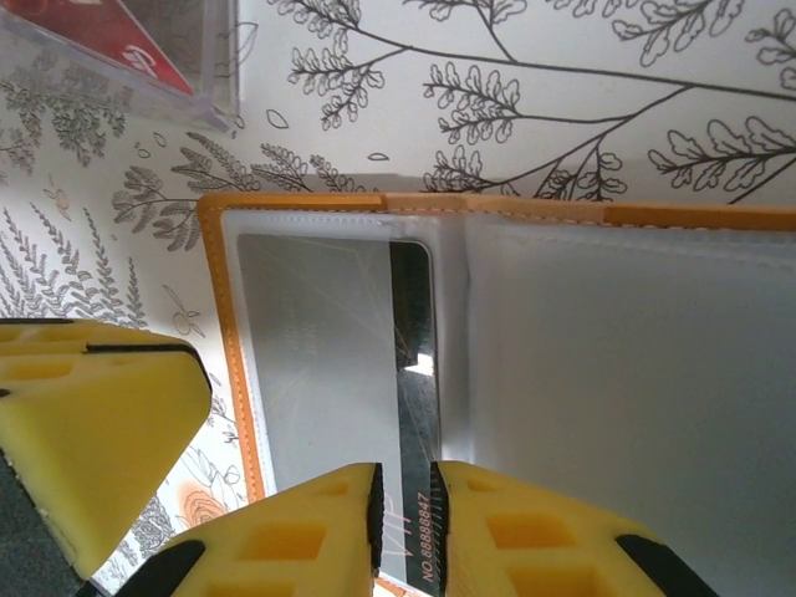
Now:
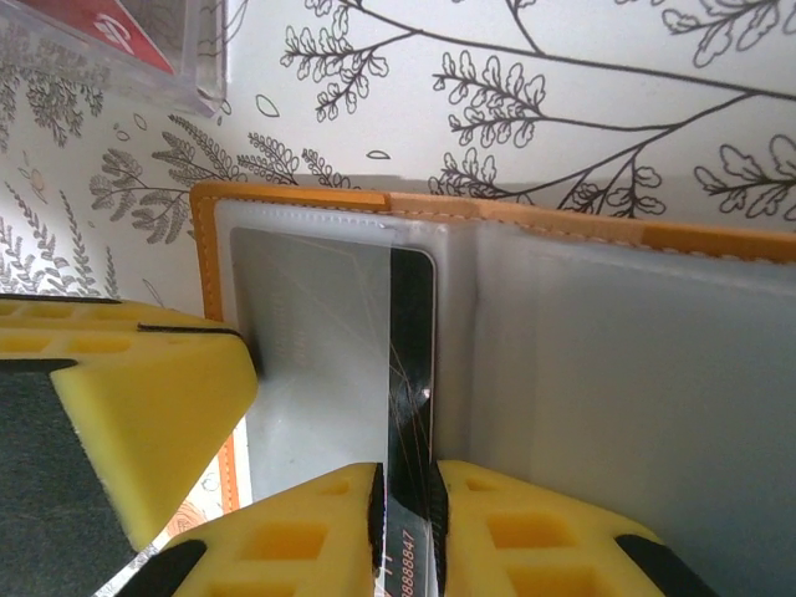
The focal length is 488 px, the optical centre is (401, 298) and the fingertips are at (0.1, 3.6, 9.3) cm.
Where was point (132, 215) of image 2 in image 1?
[153, 226]
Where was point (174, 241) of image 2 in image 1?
[193, 248]
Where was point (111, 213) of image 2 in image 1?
[133, 225]
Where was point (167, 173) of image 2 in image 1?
[186, 185]
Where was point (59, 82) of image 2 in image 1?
[83, 108]
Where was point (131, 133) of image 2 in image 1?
[151, 151]
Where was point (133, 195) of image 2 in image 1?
[154, 208]
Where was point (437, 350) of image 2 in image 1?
[436, 330]
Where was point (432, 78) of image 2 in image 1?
[422, 87]
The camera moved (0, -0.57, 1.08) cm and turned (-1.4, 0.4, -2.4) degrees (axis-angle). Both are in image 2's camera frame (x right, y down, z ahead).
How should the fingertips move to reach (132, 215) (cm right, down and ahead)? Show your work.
In image 1: (153, 226)
Lens distortion: small
With the camera's turn undone = (153, 226) rotated by (1.4, -0.4, 2.4) degrees = (151, 203)
Shift in x = 151 − 132 = 19 px
Pixels from centre = 151 − 401 = -250 px
Depth = (focal length × move right − pixels from centre × move ahead) ÷ shift = (488 × 0 − (-250) × 1.08) ÷ 19 = (0 − (-270)) ÷ 19 = 270 ÷ 19 = 14.2 cm
Right of the camera = (x − centre x) × depth ÷ focal length = (132 − 401) × 14.2 ÷ 488 = -7.8 cm
Down from the camera = (y − centre y) × depth ÷ focal length = (215 − 298) × 14.2 ÷ 488 = -2.4 cm
From the fingertips = (right, down, depth) − fingertips = (-7.8, -2.4, 14.2) − (0.1, 3.6, 9.3) = (-7.9, -6.0, 4.9) cm
Is that point where the fingertips would close? no
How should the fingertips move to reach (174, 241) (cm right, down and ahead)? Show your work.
In image 1: (193, 248)
Lens distortion: small
With the camera's turn undone = (193, 248) rotated by (1.4, -0.4, 2.4) degrees = (191, 227)
Shift in x = 191 − 174 = 17 px
Pixels from centre = 191 − 401 = -210 px
Depth = (focal length × move right − pixels from centre × move ahead) ÷ shift = (488 × 0 − (-210) × 1.08) ÷ 17 = (0 − (-226.8)) ÷ 17 = 226.8 ÷ 17 = 13.3 cm
Right of the camera = (x − centre x) × depth ÷ focal length = (174 − 401) × 13.3 ÷ 488 = -6.2 cm
Down from the camera = (y − centre y) × depth ÷ focal length = (241 − 298) × 13.3 ÷ 488 = -1.6 cm
From the fingertips = (right, down, depth) − fingertips = (-6.2, -1.6, 13.3) − (0.1, 3.6, 9.3) = (-6.3, -5.2, 4.0) cm
Is that point where the fingertips would close? no
